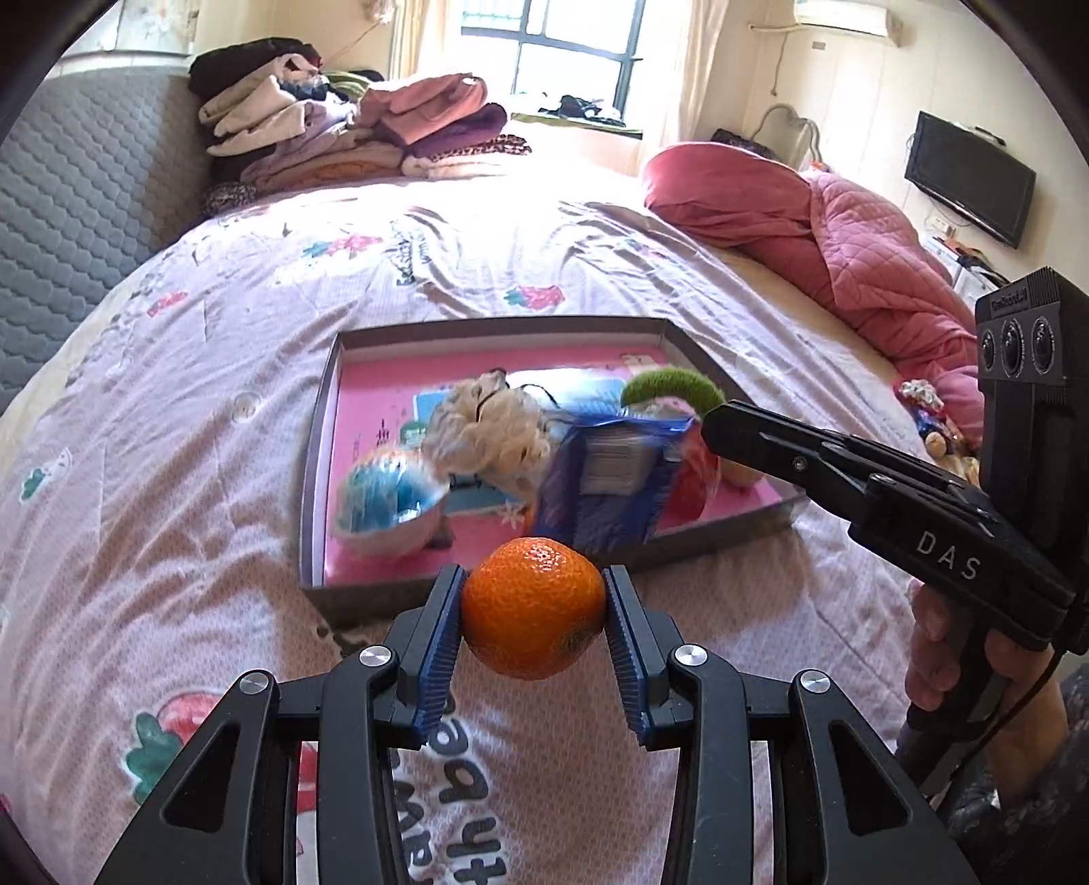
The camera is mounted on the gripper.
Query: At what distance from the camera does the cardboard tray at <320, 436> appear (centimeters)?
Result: 23.0 cm
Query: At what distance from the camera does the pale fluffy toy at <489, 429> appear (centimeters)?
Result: 21.0 cm
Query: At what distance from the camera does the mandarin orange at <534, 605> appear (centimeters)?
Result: 9.6 cm
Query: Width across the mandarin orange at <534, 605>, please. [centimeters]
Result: 3.4 cm
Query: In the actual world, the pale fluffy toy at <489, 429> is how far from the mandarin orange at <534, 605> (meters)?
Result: 0.128 m
